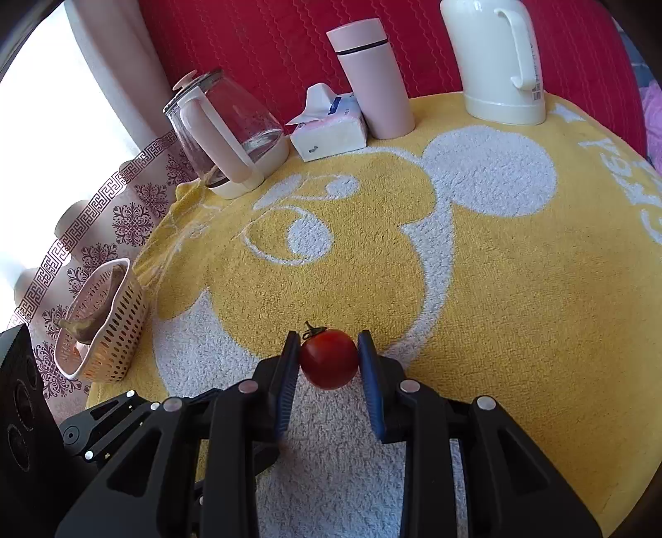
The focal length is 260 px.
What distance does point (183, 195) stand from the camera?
406 mm

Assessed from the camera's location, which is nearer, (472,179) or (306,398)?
(306,398)

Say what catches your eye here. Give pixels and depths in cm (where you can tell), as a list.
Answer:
- browned banana [88,323]
- white basket [120,330]: 19.7 cm
- yellow towel [476,290]: 12.7 cm
- red tomato [329,358]: 10.8 cm

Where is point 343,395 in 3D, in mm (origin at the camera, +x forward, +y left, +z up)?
(123, -8, -65)

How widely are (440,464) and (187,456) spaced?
7.2 cm

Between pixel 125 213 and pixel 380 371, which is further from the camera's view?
pixel 125 213

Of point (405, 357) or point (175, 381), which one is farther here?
point (175, 381)

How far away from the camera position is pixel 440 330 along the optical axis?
4.88 inches

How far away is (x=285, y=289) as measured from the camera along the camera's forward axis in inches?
7.39

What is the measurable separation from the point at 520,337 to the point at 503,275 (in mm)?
40

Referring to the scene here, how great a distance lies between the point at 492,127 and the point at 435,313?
0.803ft

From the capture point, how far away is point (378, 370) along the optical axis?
0.087 metres

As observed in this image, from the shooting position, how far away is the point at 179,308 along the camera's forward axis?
0.760 feet

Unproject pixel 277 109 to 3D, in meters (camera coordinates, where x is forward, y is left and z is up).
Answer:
(0.651, 0.158, 0.497)

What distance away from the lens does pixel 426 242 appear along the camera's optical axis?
162 millimetres

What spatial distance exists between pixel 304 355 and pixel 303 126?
0.285 metres

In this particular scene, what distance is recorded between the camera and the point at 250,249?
0.231m

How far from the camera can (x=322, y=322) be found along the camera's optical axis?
15.8 centimetres
